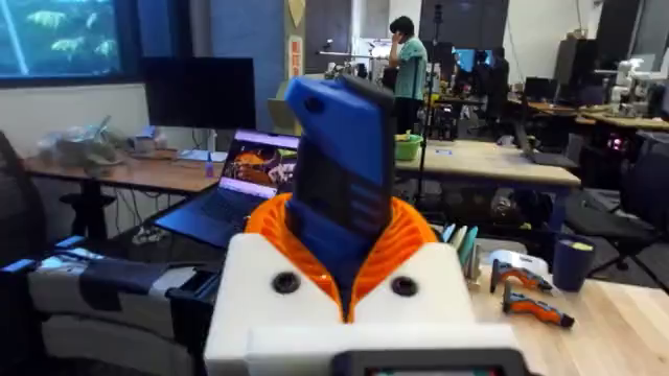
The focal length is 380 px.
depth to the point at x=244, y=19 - 308.2 cm
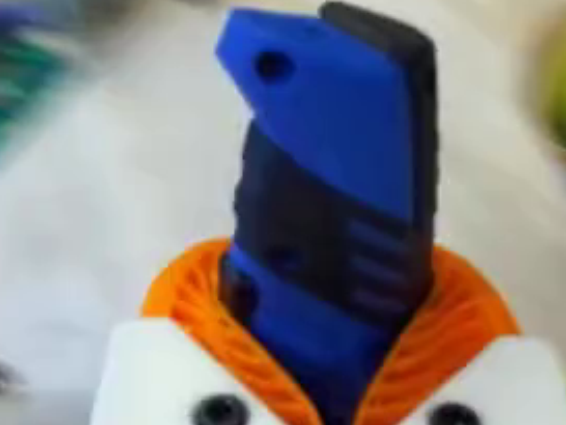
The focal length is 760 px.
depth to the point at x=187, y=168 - 70.4 cm
